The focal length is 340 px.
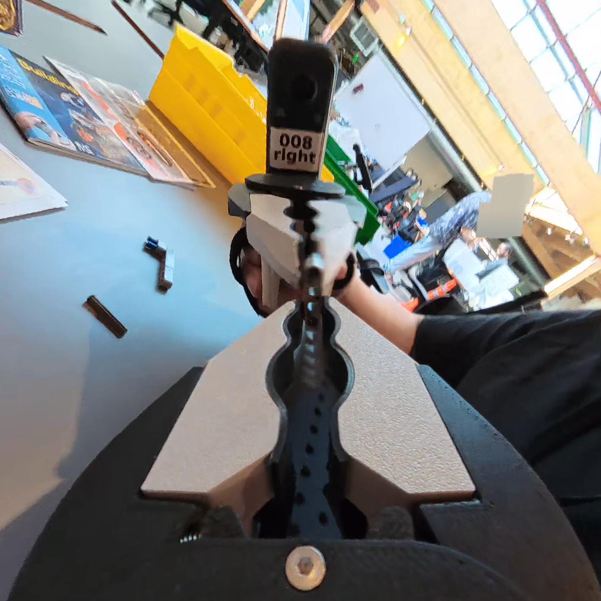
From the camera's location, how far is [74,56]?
1.497 ft

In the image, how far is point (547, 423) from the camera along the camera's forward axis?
28.6 cm

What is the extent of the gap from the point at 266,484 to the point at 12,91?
1.285 feet

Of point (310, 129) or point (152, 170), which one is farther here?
point (152, 170)

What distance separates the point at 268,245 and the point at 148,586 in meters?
0.140

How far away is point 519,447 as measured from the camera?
0.287 metres

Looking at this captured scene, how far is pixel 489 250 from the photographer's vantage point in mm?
4440

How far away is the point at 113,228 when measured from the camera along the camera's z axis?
0.296 meters

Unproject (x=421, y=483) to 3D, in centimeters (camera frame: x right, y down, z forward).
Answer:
(2.4, 3.6, 6.1)

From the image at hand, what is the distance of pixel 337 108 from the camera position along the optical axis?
370.2 centimetres

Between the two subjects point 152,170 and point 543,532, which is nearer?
point 543,532

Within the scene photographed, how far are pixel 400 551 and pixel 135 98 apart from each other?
0.608 metres

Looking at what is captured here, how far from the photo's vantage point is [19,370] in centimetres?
17.4

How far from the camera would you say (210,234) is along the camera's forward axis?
0.413m

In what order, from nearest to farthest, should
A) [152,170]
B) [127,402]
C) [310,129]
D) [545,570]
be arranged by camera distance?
[545,570], [127,402], [310,129], [152,170]

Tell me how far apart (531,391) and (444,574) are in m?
0.344

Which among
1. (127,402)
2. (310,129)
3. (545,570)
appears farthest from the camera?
(310,129)

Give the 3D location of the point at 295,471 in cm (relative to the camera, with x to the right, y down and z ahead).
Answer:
(-0.3, 12.2, 22.9)

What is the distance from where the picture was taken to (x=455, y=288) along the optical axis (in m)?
4.308

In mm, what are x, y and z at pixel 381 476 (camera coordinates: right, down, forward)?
(16, 35, 63)

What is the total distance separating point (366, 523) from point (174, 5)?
5.769m

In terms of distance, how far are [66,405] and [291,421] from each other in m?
0.150
